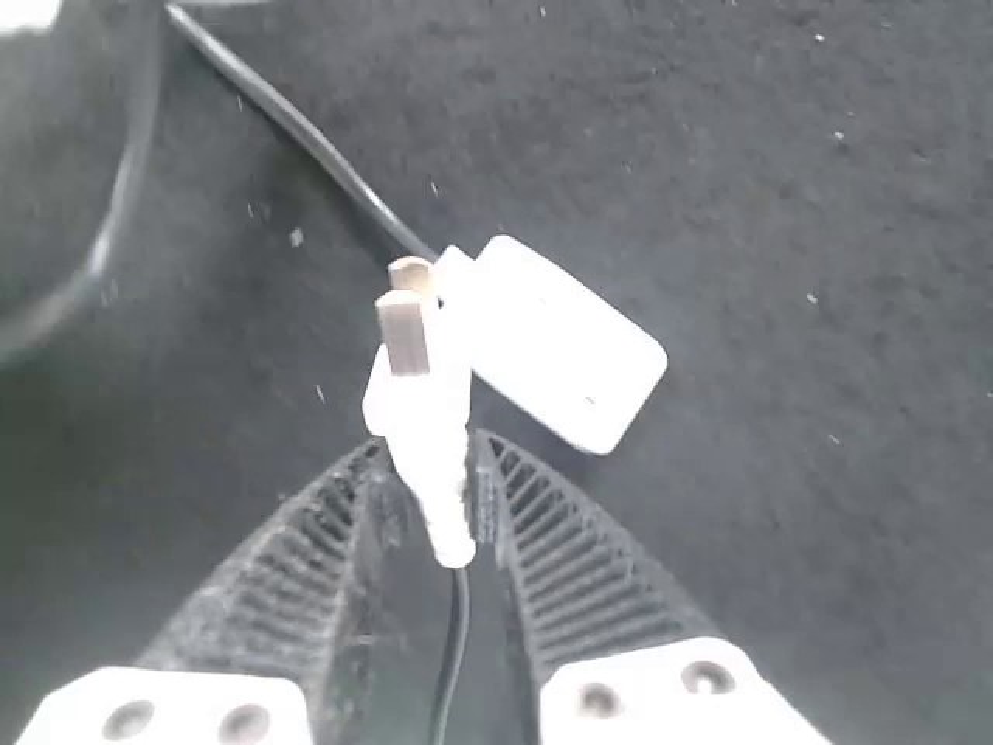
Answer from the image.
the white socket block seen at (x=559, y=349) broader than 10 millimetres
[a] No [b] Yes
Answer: [b]
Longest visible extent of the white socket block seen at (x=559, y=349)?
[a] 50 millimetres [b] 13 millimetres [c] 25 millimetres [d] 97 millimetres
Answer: [a]
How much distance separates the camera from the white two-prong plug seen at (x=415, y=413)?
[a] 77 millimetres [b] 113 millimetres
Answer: [b]
